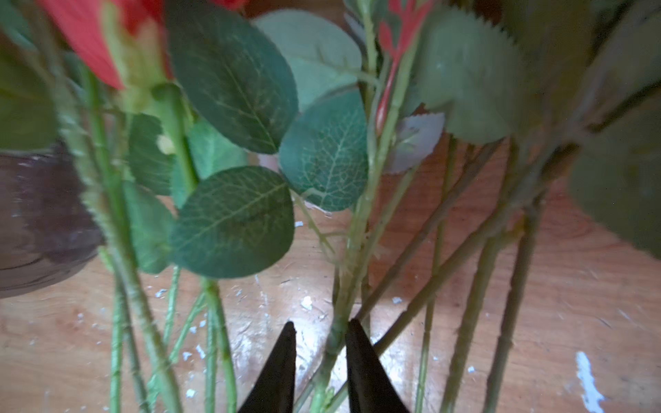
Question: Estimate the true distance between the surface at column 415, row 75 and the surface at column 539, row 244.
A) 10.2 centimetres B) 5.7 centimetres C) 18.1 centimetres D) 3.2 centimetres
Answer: A

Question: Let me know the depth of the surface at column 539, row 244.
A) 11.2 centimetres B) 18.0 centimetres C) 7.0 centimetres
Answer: A

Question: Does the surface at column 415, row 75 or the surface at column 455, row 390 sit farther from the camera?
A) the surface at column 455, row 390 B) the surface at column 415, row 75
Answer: A

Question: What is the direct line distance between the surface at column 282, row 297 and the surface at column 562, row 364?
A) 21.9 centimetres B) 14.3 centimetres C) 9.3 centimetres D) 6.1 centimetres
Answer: B

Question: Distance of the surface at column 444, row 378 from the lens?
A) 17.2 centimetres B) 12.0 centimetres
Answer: B

